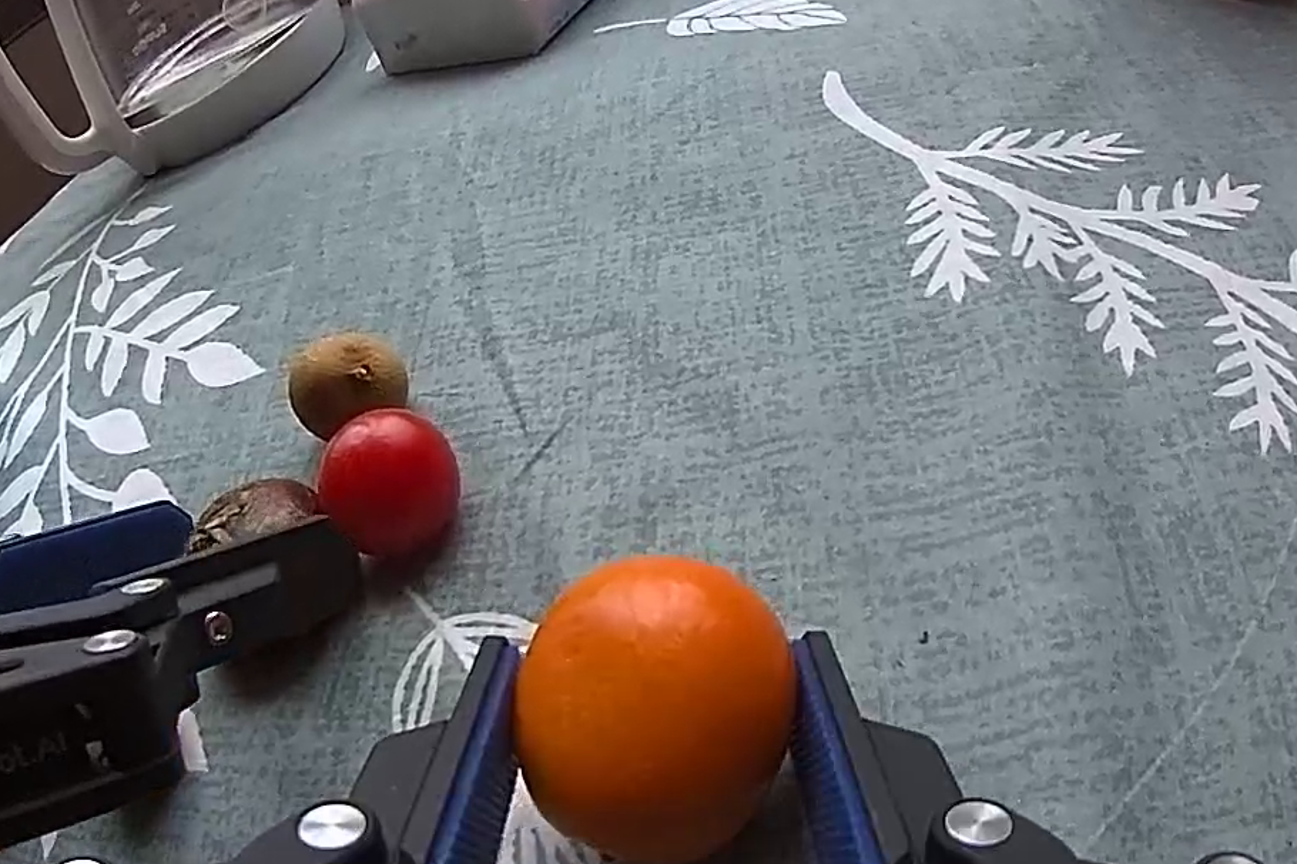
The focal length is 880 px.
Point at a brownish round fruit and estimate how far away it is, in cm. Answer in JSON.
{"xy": [349, 372], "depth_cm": 19.2}
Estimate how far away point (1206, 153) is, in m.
0.19
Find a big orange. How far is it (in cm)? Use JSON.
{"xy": [659, 680], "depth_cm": 10.0}
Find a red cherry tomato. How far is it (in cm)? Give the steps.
Position in the image: (389, 468)
Opposite edges: (342, 424), (438, 536)
Span in pixels = √((438 - 342)² + (536 - 424)²) = 148 px
Physical span ≈ 3.0 cm
Depth = focal length · physical span / span in pixels = 880 · 3.0 / 148 = 17.8 cm
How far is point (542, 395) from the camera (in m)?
0.20
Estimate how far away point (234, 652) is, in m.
0.14
